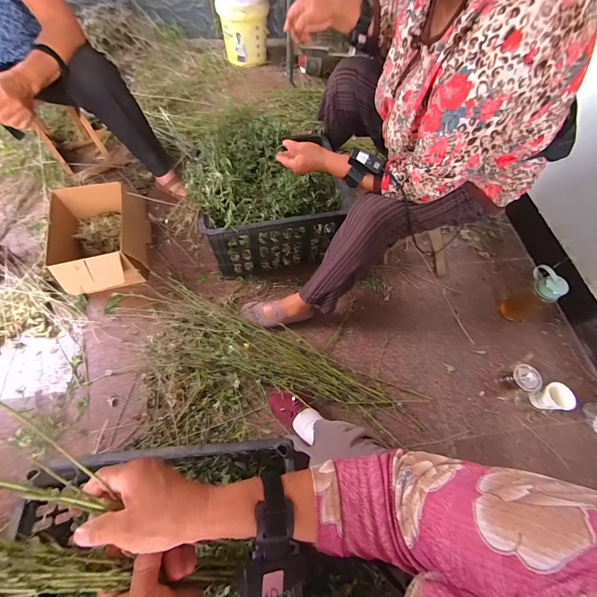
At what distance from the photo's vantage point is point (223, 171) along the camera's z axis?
2.773 ft

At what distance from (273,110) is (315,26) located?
89.4 cm

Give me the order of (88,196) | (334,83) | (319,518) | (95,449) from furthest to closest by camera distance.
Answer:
(88,196) → (334,83) → (95,449) → (319,518)

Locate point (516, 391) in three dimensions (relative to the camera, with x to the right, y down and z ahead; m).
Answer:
(0.648, 0.279, 0.858)

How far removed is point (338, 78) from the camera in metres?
0.88

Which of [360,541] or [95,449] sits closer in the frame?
[360,541]

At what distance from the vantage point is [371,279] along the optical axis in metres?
1.06

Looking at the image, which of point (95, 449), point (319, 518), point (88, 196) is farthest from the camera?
point (88, 196)

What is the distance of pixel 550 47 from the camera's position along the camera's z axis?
44.2 cm

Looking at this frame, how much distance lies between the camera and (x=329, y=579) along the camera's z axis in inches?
26.33

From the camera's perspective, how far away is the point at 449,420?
0.84 m

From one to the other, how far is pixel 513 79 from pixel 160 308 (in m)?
1.02

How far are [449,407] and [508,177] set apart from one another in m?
0.64

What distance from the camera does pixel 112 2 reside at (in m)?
1.67

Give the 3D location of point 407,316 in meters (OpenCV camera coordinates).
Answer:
(0.380, 0.062, 1.007)

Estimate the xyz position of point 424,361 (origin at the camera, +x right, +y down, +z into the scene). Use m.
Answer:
(0.404, 0.203, 0.925)

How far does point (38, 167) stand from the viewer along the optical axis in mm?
1149

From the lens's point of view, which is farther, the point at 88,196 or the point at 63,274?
the point at 88,196

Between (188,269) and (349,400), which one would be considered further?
(188,269)

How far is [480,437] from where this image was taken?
823 mm

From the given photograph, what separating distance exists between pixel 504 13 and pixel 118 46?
2.04m

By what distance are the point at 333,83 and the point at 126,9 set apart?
1.74 m

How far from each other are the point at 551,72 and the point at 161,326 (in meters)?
1.07
